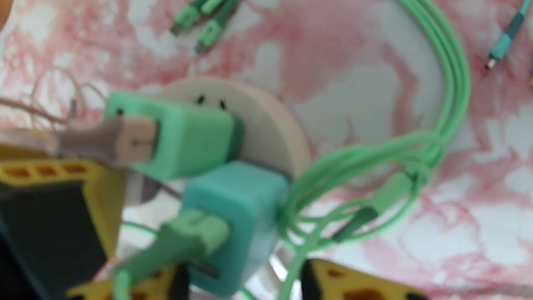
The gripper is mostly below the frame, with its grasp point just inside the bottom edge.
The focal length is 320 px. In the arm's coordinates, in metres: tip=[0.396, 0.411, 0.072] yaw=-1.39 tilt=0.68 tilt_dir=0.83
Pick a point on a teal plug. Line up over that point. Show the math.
Teal plug: at (236, 224)
Going straight down, the gripper lands at: (254, 276)
Offset right in the image ≈ -0.005 m
Offset up in the image ≈ 0.019 m
Image right, in the arm's axes = (cos(yaw), sin(yaw)) = (cos(-1.39), sin(-1.39)) = (0.180, -0.984)
Image up, in the arm's axes = (-sin(yaw), cos(yaw)) = (0.984, 0.180)
Move = offset right · image right + offset up · image up = -0.005 · (0.180, -0.984) + 0.019 · (0.984, 0.180) = (0.018, 0.008) m
Goal = tip + move = (0.396, 0.411) + (0.018, 0.008) = (0.414, 0.419) m
Length of the move = √(0.018² + 0.008²) = 0.01970 m
Lined up to begin with (within 0.02 m)? 0.01970 < 0.02, so yes
